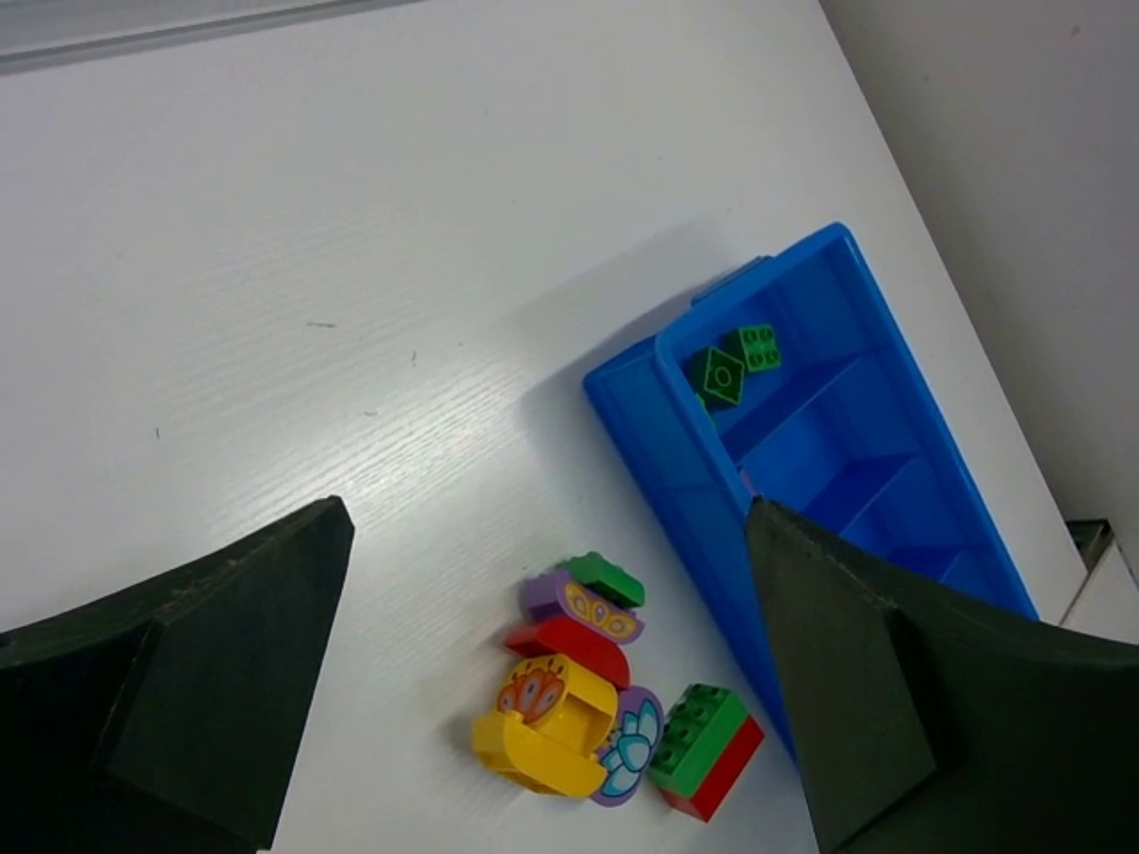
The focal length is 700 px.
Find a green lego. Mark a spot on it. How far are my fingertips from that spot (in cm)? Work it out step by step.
Where the fingertips would meet: pixel (544, 514), depth ≈ 14.9 cm
Green lego: pixel (709, 716), depth ≈ 40.6 cm
Forward = object depth - fingertip depth = 40.6 - 14.9 = 25.7 cm
Right of the fingertips ≈ 8.5 cm
Down from the fingertips ≈ 15.0 cm
Straight-line distance = sqrt(forward^2 + right^2 + down^2) = sqrt(25.7^2 + 8.5^2 + 15.0^2) = 30.9 cm
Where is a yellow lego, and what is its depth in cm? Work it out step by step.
Position in the image: (543, 730)
Edge pixels: (522, 785), (581, 667)
Size in pixels = sqrt((581 - 522)^2 + (785 - 667)^2) = 132 px
True size ≈ 6.1 cm
Distance from the camera = focal length * true size / size in pixels = 700 * 6.1 / 132 = 32.3 cm
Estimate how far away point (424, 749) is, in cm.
34.6
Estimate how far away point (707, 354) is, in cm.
45.6
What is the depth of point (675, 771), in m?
0.38
